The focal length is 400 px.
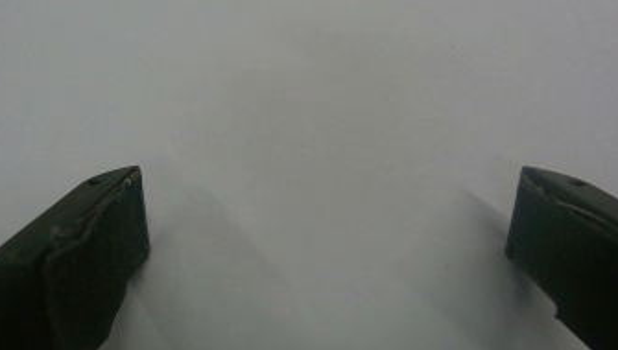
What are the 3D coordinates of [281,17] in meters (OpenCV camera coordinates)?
(-0.010, -0.057, 0.143)

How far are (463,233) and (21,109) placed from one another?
0.468 ft

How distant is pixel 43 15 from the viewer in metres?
0.139

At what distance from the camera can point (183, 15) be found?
5.60 inches

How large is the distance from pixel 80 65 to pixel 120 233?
0.084m

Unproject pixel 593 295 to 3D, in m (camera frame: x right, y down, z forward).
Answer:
(0.047, 0.020, 0.069)

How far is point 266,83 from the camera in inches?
5.24

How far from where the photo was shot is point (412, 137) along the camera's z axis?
129 millimetres

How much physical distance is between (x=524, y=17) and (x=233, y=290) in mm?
139

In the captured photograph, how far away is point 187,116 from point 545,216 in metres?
0.101

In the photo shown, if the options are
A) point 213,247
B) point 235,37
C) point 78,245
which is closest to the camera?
point 78,245

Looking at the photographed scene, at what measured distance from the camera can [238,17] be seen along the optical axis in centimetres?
14.3

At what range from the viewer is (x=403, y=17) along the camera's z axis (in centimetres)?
14.5

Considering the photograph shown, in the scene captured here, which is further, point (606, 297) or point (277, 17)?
point (277, 17)

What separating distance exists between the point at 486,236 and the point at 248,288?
69 mm

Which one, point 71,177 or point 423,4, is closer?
point 71,177

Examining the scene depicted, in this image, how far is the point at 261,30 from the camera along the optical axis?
141 mm

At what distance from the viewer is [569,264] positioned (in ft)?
0.242

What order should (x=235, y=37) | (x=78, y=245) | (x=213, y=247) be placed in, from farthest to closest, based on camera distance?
(x=235, y=37)
(x=213, y=247)
(x=78, y=245)

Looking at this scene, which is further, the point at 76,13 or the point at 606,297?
the point at 76,13

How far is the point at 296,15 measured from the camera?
0.144m

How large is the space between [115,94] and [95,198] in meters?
0.068

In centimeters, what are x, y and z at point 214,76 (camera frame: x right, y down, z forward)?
(-3.2, -3.3, 13.3)
